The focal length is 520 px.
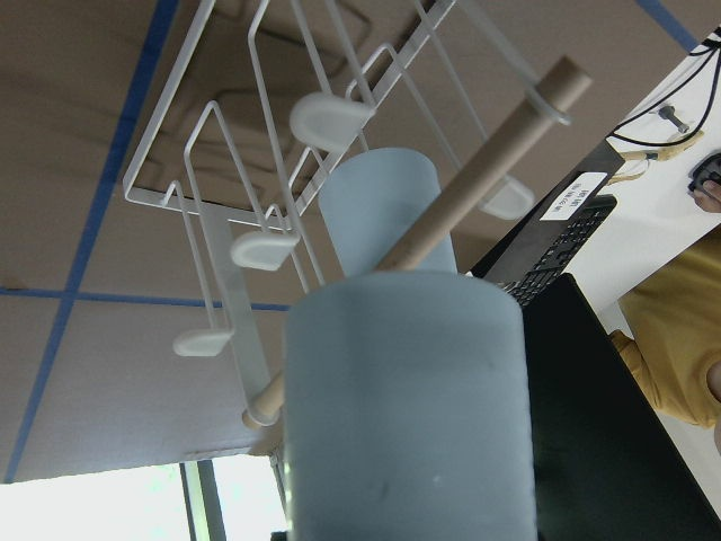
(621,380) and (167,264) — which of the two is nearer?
(167,264)

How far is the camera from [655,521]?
0.52 meters

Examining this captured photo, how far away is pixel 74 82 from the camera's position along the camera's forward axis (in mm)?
290

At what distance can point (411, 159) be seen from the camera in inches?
11.11

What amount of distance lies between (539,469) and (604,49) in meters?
0.50

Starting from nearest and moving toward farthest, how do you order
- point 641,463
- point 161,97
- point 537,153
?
point 161,97 < point 537,153 < point 641,463

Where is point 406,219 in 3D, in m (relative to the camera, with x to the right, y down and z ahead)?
(0.023, -0.025, 0.266)

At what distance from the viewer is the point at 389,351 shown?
0.383 feet

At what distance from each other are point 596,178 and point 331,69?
413mm

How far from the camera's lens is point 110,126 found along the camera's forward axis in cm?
31.9

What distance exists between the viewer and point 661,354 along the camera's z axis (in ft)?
3.99

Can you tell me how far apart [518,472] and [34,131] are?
31.9cm

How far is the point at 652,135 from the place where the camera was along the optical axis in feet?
2.29

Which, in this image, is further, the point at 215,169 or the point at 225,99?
the point at 215,169

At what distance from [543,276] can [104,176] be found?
28.99 inches

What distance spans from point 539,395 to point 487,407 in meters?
0.60

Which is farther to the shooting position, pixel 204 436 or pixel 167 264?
pixel 204 436

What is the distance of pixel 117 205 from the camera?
1.205 ft

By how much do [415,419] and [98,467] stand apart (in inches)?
28.92

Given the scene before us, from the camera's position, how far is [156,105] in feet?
1.04

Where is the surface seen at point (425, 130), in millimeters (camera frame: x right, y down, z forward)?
(50, -109, 408)

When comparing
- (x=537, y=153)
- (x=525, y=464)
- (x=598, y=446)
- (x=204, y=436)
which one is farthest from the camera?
(x=204, y=436)

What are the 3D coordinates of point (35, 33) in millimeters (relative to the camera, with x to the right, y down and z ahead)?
(-166, -120, 264)
